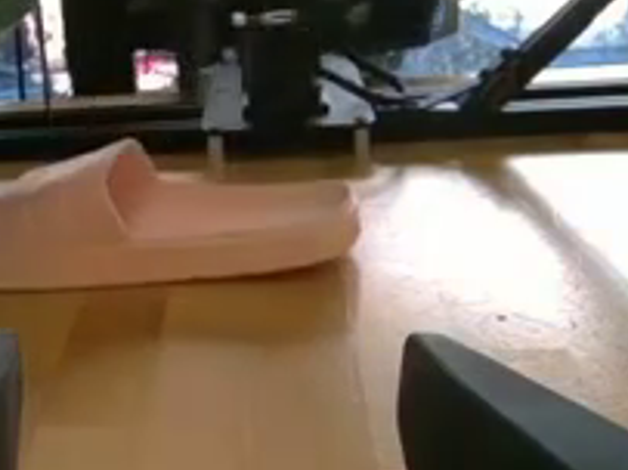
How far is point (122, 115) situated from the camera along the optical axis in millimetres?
801

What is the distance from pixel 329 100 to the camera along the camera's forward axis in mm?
778

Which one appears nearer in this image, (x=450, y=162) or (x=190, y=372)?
(x=190, y=372)

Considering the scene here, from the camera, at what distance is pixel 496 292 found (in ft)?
1.827

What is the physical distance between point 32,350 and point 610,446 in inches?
17.83

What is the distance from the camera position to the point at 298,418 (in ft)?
1.463

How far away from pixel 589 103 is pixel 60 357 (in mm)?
462

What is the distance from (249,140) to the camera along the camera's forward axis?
75.9 centimetres

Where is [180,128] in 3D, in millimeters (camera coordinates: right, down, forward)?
(-105, -83, 770)

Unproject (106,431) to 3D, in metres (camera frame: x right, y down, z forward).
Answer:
(-0.093, 0.087, 0.437)

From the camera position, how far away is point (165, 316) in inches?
21.15

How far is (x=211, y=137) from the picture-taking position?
75.2 cm

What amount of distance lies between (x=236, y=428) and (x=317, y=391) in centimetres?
4.6

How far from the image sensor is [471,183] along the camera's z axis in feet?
2.319

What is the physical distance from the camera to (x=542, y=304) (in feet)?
1.775

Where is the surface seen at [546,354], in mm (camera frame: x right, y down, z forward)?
(104, 55, 495)

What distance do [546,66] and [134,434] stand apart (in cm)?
46.1

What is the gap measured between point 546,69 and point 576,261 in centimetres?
22.9

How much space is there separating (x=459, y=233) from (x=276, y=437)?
0.237 meters
